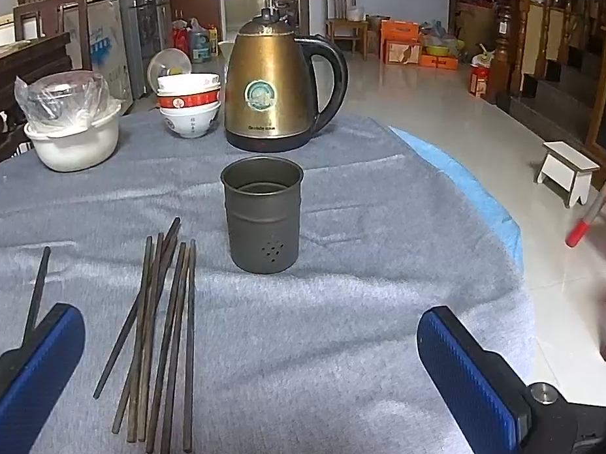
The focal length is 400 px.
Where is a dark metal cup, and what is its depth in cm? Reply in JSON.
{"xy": [262, 214], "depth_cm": 37.8}
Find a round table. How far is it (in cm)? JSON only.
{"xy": [306, 383], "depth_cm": 29.6}
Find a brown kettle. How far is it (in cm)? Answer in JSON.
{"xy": [273, 92], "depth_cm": 63.4}
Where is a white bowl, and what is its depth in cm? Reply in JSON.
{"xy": [74, 141], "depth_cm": 61.8}
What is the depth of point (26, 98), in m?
0.601
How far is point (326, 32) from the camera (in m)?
4.441
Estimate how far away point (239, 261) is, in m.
0.423
